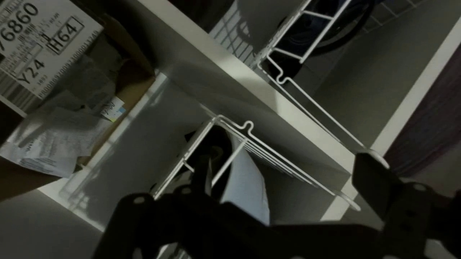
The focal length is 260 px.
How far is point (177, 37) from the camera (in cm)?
26.4
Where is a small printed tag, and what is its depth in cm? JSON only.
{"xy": [113, 110], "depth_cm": 50.9}
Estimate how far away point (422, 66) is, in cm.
29.8
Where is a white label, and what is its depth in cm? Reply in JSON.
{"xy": [47, 50], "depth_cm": 22.4}
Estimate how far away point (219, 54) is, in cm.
25.4
